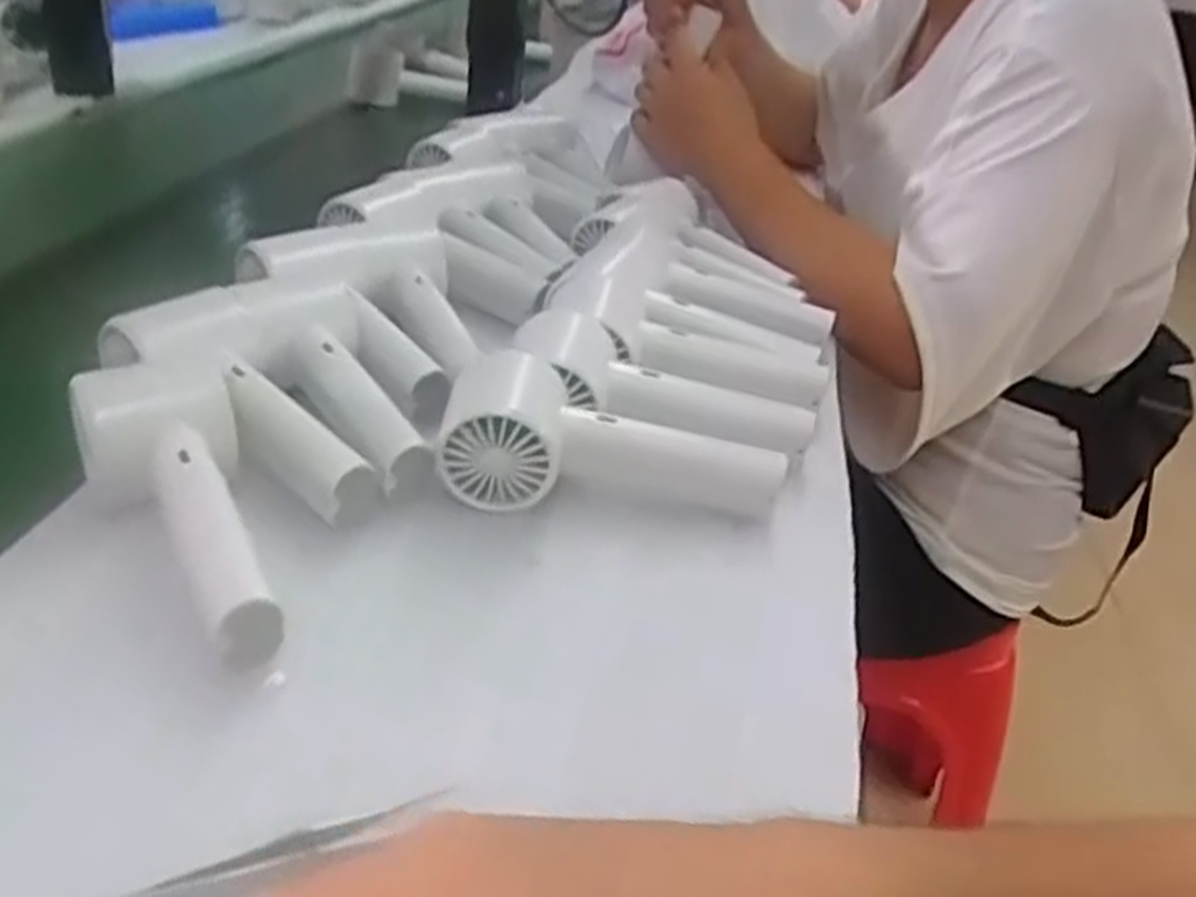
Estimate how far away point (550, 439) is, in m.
0.49
